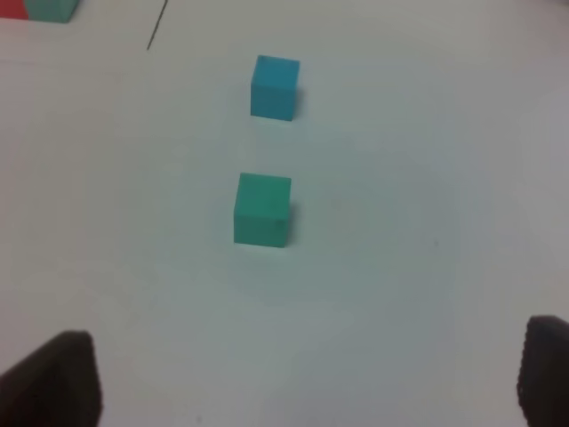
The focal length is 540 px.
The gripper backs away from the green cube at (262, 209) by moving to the right.
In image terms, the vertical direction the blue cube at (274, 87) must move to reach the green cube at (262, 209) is down.
